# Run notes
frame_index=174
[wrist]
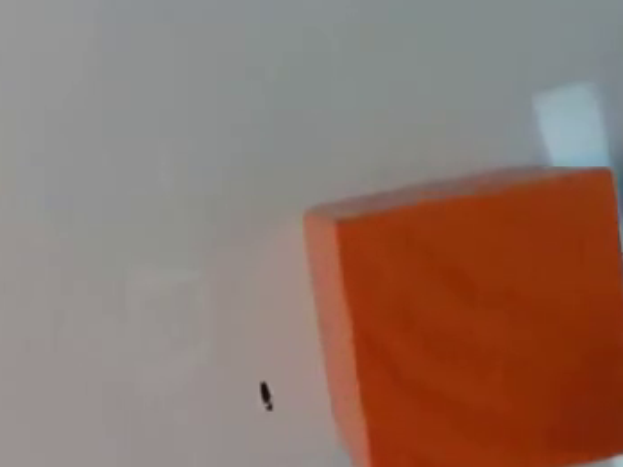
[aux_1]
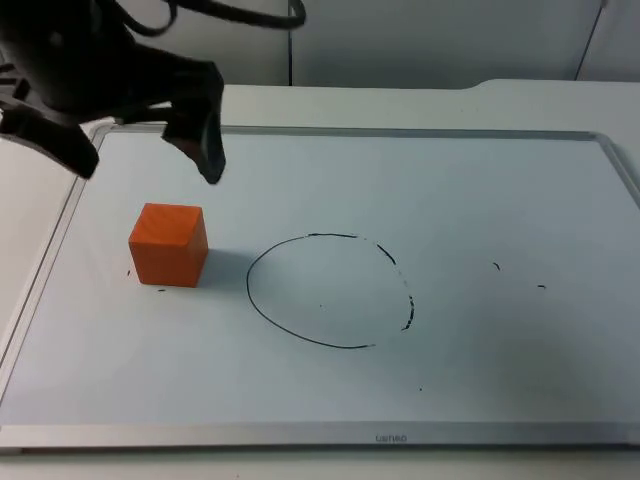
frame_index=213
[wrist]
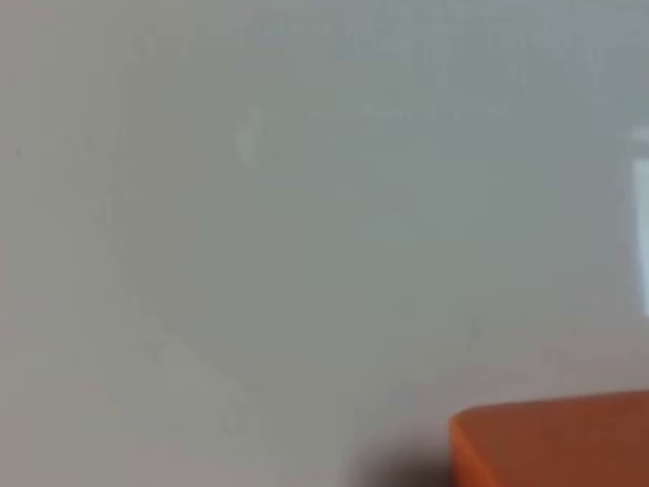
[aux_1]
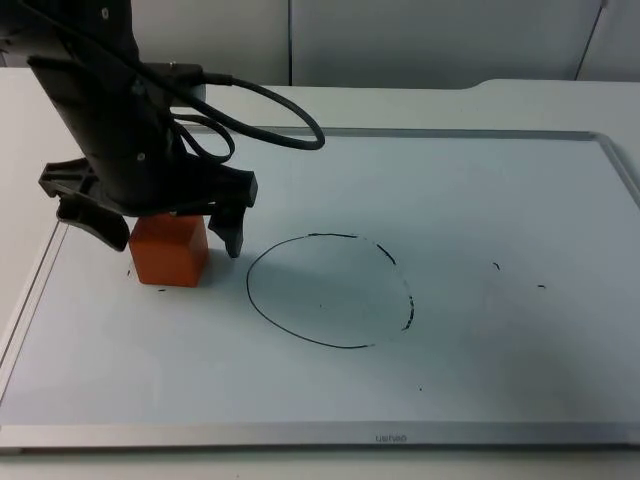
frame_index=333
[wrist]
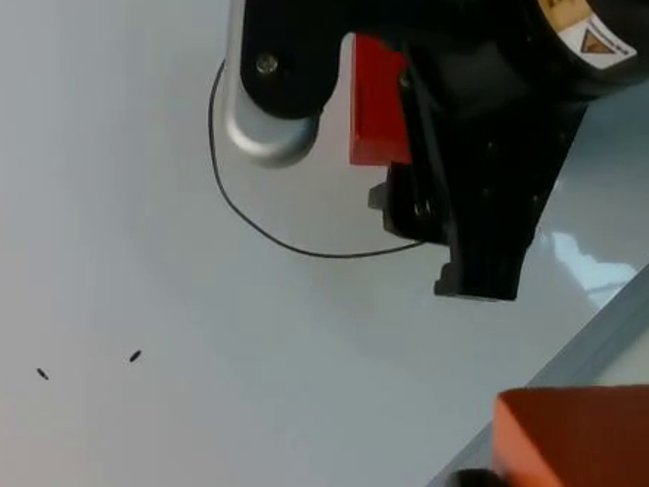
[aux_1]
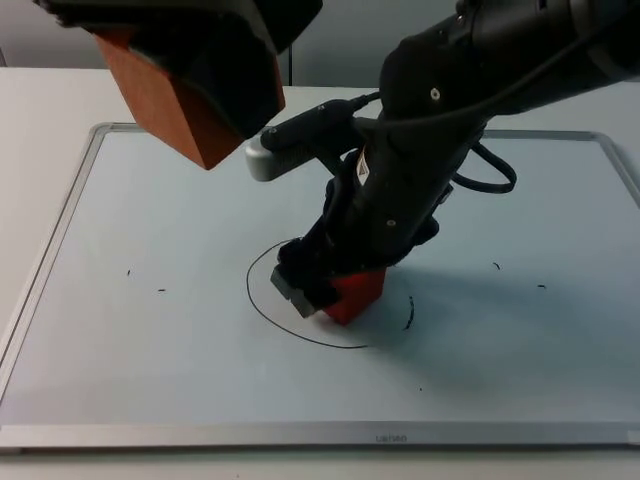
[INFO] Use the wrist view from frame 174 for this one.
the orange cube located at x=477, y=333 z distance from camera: 18.4 centimetres
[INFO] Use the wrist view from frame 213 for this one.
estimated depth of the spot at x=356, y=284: 13.5 centimetres
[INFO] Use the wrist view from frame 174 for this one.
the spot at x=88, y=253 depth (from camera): 23.0 centimetres
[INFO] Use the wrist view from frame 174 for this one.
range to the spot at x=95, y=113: 23.1 centimetres
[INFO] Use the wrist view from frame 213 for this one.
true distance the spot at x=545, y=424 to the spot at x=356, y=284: 3.2 centimetres
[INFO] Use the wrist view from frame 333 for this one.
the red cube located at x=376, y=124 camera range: 32.3 centimetres
